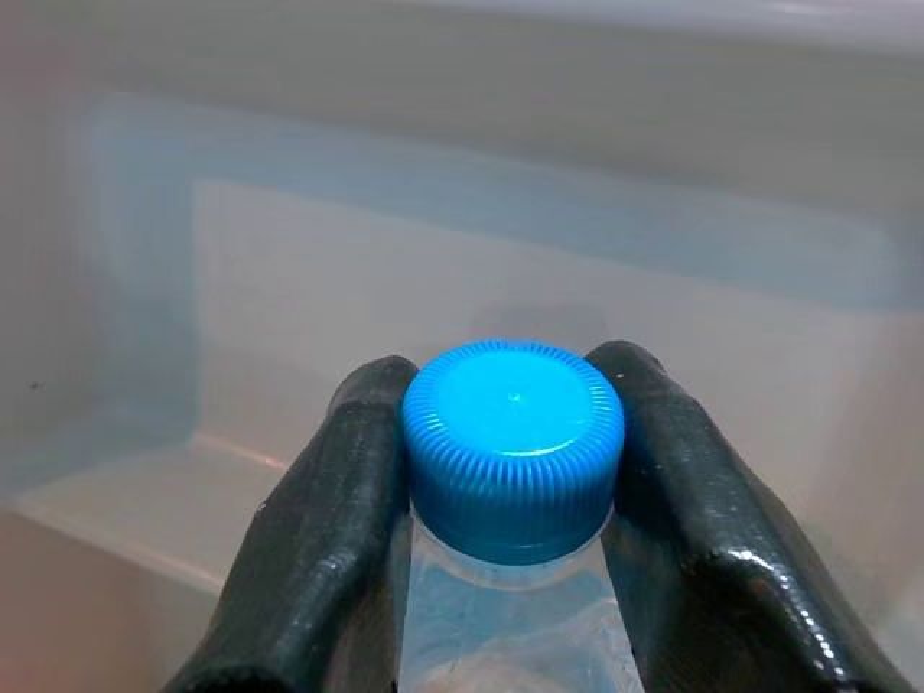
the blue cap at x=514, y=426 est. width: 2.6 cm
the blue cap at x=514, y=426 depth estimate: 7.2 cm
